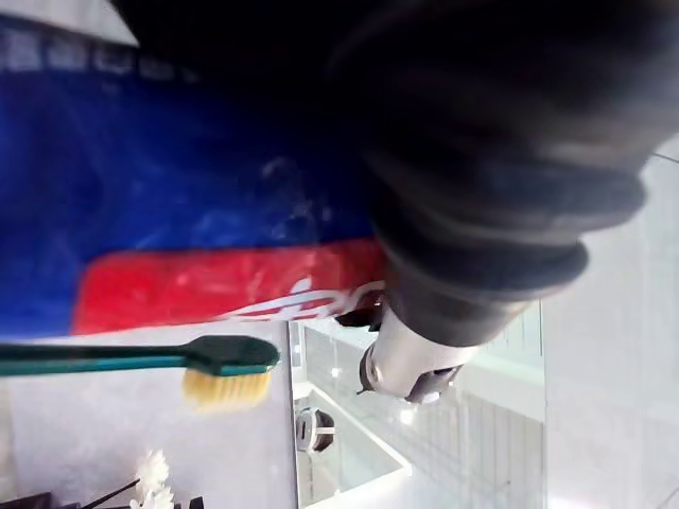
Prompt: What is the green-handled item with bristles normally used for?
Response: Brushing teeth

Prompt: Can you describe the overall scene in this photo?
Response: A large blue and red package fills the upper left, next to a dark, ribbed, blurry object with a silvery tip. Below the package is a green-handled brush with pale yellow bristles against a light grey surface, with white flowers near the bottom edge. A mirror-like area with bright lights and pale walls appear toward the right.

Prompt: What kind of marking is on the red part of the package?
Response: White stylised lettering

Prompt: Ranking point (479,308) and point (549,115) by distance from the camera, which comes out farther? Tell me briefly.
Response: Checking point (479,308) against point (549,115), the farther from the camera turns out to be point (479,308).

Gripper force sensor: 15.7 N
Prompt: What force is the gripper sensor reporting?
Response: The gripper force sensor reports 15.7 N.

